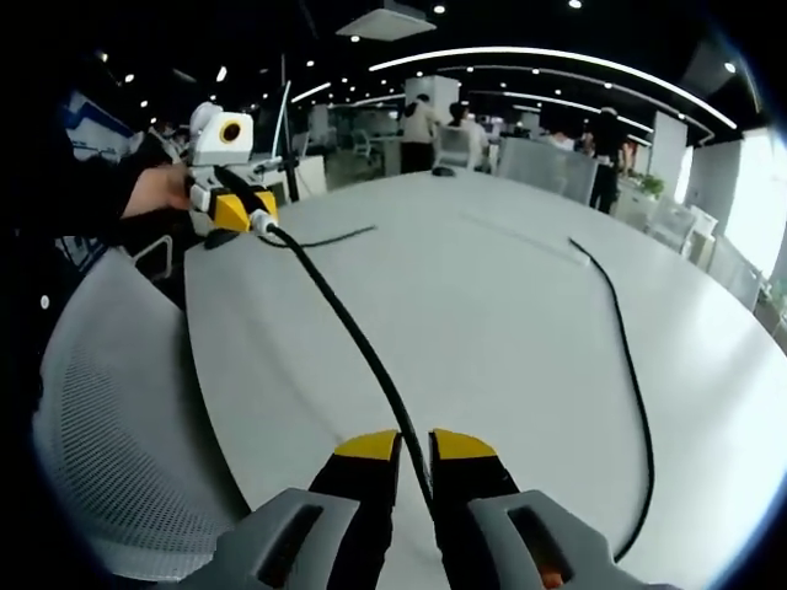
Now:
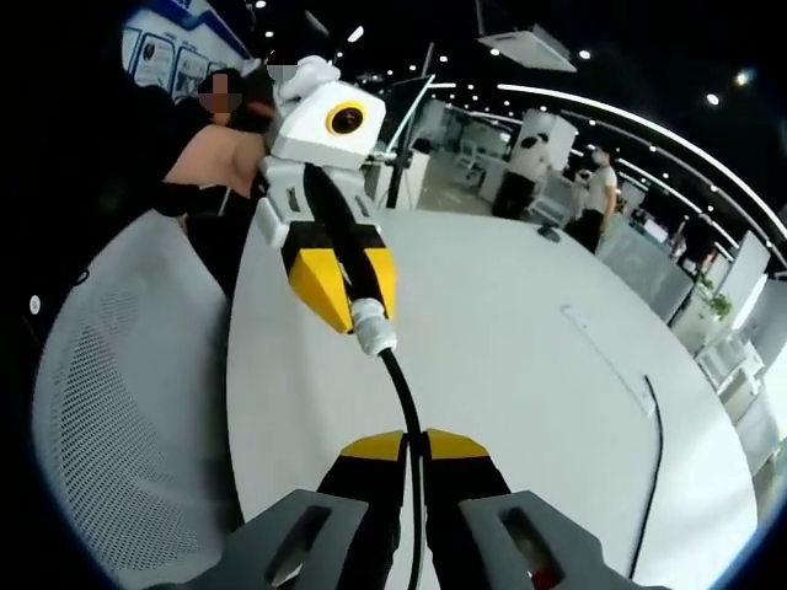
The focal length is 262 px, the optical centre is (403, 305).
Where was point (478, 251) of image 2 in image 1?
[376, 202]
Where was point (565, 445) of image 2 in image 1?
[494, 296]
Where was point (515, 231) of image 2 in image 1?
[411, 180]
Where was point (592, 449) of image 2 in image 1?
[527, 293]
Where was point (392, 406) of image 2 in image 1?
[323, 312]
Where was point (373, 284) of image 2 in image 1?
[260, 204]
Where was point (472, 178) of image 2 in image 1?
[374, 163]
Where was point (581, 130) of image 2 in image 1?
[463, 81]
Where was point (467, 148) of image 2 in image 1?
[360, 137]
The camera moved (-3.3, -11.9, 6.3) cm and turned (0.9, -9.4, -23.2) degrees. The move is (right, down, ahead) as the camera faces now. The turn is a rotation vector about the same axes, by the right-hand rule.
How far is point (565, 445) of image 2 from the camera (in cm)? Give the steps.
In image 1: (494, 296)
Lens distortion: too large to triangulate
Depth ≈ 23.9 cm
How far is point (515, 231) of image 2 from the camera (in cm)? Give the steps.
In image 1: (411, 180)
Lens distortion: too large to triangulate
Depth ≈ 77.5 cm
